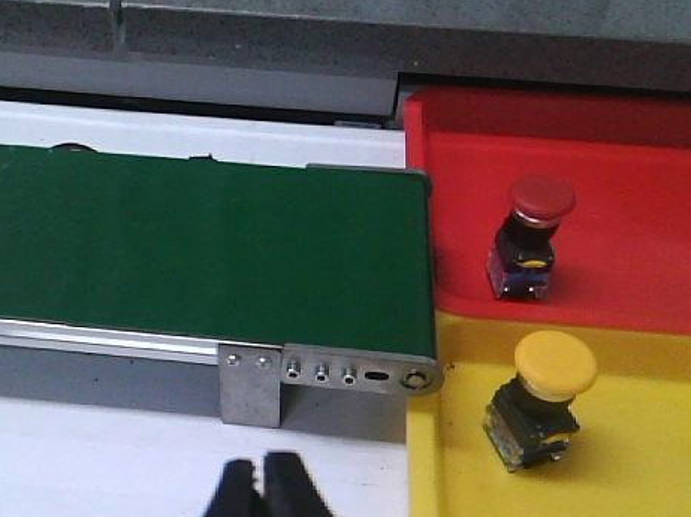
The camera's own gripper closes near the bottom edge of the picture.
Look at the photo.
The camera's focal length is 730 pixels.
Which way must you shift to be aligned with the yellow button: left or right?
right
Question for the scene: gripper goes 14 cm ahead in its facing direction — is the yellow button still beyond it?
yes
